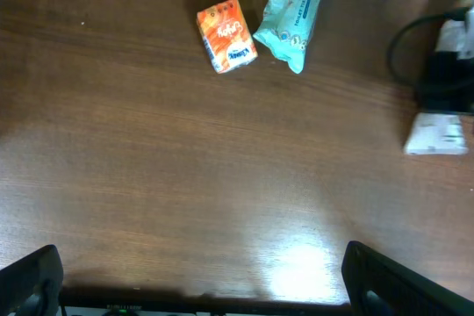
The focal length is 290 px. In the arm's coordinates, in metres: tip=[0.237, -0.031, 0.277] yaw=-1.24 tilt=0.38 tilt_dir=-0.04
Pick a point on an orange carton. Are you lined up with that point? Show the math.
Orange carton: pixel (224, 29)
Going straight down, the gripper lands at: (171, 161)
Offset right in the picture ~ 0.060 m
Offset up in the picture ~ 0.163 m
Picture right, in the arm's axes = (cos(yaw), sin(yaw)) = (cos(-1.24), sin(-1.24)) = (0.325, -0.946)
Picture up, in the arm's axes = (-sin(yaw), cos(yaw)) = (0.946, 0.325)
Move = offset right * picture right + offset up * picture up = 0.060 * (0.325, -0.946) + 0.163 * (0.946, 0.325) = (0.174, -0.004) m
Target = tip + move = (0.237, -0.031) + (0.174, -0.004) = (0.411, -0.035) m
Length of the move = sqrt(0.174**2 + (-0.004)**2) = 0.174 m
Lined up (within 0.02 m)? 0.174 >= 0.02, so no
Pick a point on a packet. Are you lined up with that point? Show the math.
Packet: pixel (284, 33)
Going straight down, the gripper lands at: (171, 161)
Offset right in the picture ~ 0.130 m
Offset up in the picture ~ 0.158 m
Picture right, in the arm's axes = (cos(yaw), sin(yaw)) = (cos(-1.24), sin(-1.24)) = (0.325, -0.946)
Picture up, in the arm's axes = (-sin(yaw), cos(yaw)) = (0.946, 0.325)
Move = offset right * picture right + offset up * picture up = 0.130 * (0.325, -0.946) + 0.158 * (0.946, 0.325) = (0.192, -0.072) m
Target = tip + move = (0.237, -0.031) + (0.192, -0.072) = (0.429, -0.103) m
Length of the move = sqrt(0.192**2 + (-0.072)**2) = 0.205 m
Lined up (within 0.02 m)? 0.205 >= 0.02, so no
